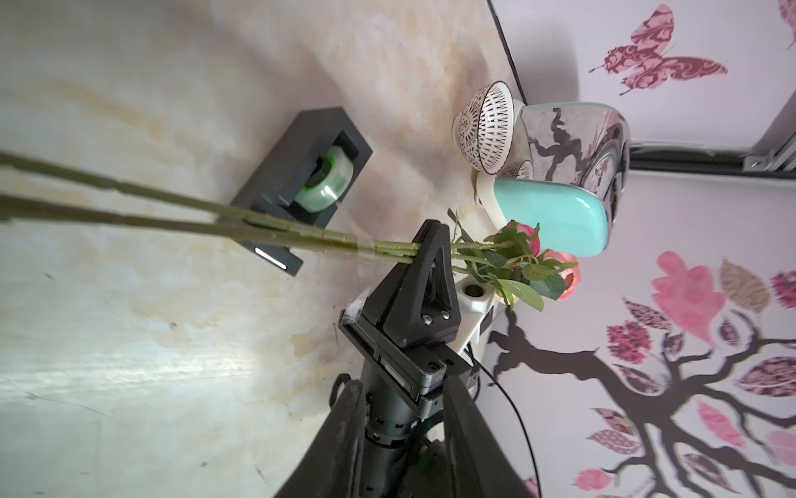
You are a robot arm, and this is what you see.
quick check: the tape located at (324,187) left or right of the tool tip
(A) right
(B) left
B
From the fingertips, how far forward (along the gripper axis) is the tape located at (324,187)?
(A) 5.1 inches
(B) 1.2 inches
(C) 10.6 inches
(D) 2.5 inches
A
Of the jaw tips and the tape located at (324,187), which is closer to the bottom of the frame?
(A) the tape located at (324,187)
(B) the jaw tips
B
